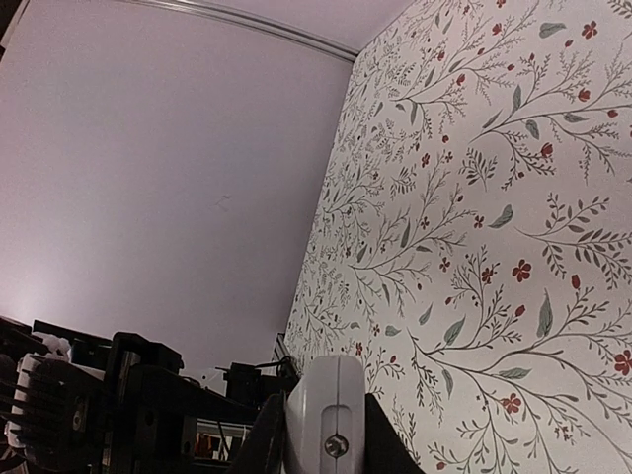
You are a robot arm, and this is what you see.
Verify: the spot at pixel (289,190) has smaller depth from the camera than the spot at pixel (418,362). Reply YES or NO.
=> NO.
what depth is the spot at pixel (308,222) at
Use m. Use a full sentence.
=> The spot at pixel (308,222) has a depth from the camera of 0.796 meters.
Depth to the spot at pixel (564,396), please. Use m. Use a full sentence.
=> The picture puts the spot at pixel (564,396) at a depth of 0.152 meters.
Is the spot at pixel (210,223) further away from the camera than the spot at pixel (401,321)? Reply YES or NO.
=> YES.
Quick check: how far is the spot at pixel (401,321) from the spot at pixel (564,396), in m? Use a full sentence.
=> As the crow flies, the spot at pixel (401,321) to the spot at pixel (564,396) is 0.206 meters.
